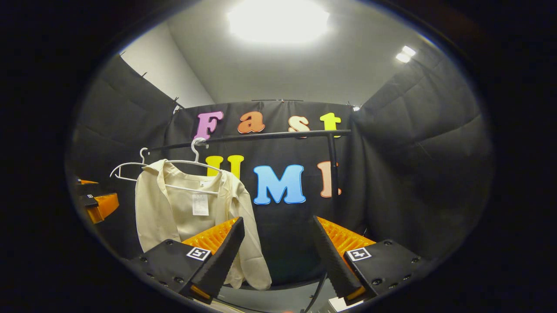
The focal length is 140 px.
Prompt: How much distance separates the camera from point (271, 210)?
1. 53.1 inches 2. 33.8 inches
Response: 2.

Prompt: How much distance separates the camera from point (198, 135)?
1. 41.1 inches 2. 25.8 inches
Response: 1.

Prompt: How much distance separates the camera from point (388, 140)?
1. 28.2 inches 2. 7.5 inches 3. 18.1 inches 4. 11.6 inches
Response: 1.

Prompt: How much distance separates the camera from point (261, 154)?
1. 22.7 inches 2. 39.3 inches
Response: 2.

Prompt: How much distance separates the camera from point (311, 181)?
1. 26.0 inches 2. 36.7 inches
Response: 2.

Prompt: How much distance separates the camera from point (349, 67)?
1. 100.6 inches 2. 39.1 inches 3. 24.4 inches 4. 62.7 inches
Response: 4.

